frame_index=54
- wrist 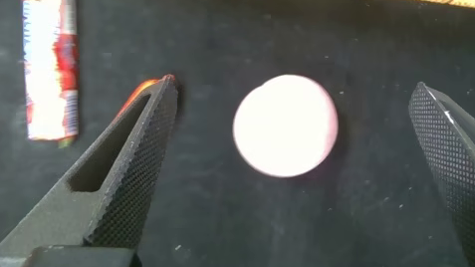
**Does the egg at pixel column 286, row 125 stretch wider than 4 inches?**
no

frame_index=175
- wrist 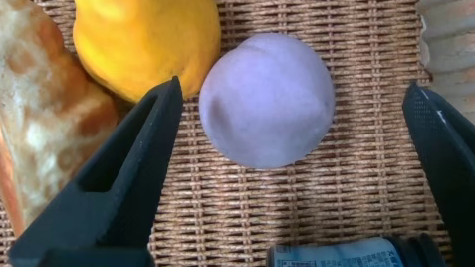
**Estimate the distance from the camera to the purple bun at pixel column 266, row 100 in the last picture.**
It's about 5.7 inches away.

